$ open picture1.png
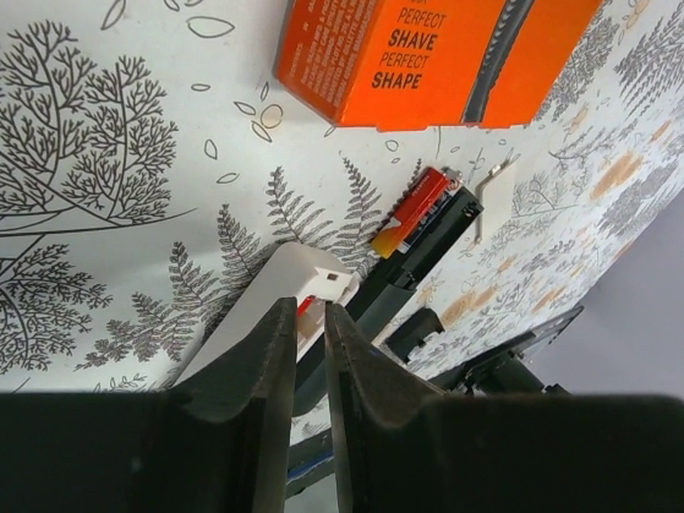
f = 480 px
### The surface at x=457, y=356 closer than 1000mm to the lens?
yes

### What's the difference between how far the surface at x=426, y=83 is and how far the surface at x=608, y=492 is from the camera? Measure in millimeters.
96

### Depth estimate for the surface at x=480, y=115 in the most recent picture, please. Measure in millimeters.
151

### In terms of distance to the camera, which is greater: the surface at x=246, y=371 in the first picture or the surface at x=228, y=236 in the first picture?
surface at x=228, y=236 in the first picture

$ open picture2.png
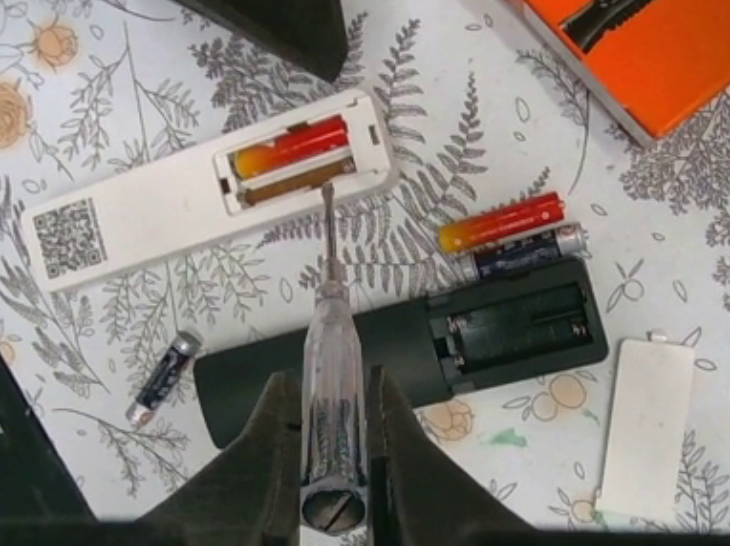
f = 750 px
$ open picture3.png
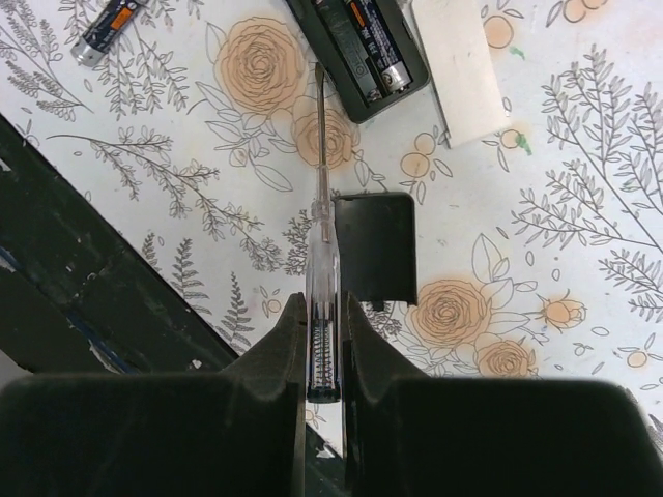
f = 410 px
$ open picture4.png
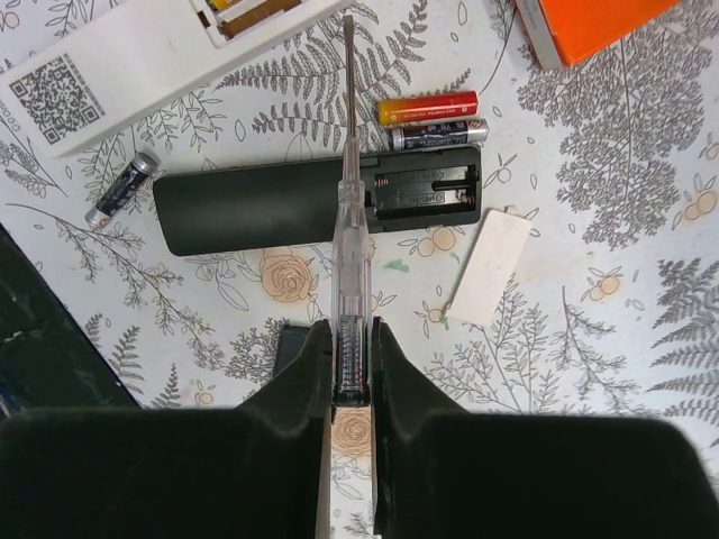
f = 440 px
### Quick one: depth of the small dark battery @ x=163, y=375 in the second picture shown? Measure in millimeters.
294

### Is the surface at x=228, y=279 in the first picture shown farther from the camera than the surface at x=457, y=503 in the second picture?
yes

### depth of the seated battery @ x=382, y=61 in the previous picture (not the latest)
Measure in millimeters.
160

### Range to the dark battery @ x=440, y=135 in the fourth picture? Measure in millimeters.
194

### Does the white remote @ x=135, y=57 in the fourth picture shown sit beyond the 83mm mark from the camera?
yes

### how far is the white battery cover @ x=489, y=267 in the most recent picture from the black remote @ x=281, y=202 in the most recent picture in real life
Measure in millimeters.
108

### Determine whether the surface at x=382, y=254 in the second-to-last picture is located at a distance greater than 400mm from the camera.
no

